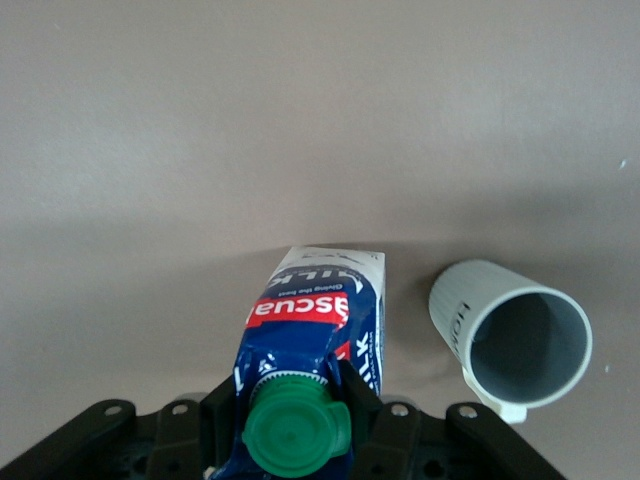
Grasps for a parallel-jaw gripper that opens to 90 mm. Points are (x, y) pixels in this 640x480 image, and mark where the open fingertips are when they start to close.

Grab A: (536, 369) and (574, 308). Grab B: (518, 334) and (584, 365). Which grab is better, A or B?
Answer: B

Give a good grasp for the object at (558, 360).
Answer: [[445, 363], [527, 264]]

